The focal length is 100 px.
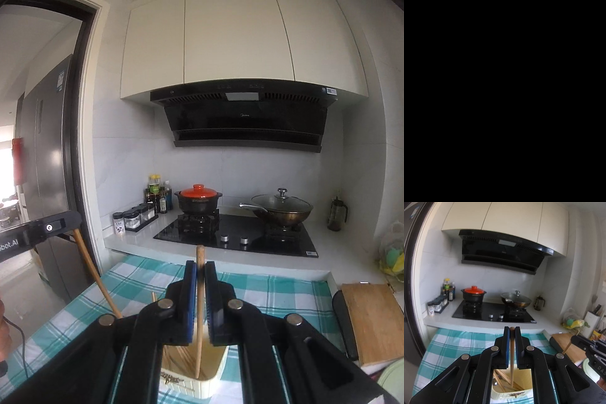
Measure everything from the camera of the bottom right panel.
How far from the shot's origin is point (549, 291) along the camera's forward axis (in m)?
1.088

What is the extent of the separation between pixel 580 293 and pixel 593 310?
243 millimetres

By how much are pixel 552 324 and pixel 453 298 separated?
3.729 ft

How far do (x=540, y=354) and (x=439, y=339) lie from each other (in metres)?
0.668

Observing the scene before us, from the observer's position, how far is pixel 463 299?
3.575ft

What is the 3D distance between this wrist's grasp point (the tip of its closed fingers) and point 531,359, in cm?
6.3

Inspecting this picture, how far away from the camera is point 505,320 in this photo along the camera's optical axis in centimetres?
81.4

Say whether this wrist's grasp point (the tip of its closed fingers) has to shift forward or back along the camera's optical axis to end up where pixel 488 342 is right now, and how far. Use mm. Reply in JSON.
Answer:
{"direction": "forward", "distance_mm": 462}

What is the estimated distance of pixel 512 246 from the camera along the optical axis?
840 mm

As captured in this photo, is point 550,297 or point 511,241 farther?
point 550,297

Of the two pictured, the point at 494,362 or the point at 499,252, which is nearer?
the point at 494,362

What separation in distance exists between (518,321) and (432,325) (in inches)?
28.97

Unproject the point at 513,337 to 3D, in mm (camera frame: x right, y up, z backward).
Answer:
(10, -43, -114)

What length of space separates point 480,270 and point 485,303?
1.298 feet

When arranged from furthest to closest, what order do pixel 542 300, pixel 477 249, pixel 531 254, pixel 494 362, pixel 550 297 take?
pixel 542 300, pixel 550 297, pixel 531 254, pixel 477 249, pixel 494 362

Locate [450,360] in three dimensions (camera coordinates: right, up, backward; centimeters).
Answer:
(-29.8, -30.3, -38.4)

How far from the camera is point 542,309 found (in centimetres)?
119.1

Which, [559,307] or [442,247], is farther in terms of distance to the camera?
[559,307]

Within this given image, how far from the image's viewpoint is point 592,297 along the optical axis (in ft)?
2.243

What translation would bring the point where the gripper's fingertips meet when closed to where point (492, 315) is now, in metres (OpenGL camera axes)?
(-0.110, -0.068, -0.672)

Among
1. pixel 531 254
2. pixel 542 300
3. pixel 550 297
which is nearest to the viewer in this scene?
pixel 531 254

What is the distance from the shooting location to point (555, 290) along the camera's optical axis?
97.3cm

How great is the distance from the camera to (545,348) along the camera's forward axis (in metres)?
0.601

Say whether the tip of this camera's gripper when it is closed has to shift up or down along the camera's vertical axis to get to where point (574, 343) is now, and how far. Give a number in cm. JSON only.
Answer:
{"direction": "down", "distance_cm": 3.8}

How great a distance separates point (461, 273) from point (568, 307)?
126.5 centimetres

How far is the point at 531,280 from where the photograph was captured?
121.6 centimetres

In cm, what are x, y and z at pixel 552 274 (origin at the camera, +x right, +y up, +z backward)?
(57.9, 35.9, -104.7)
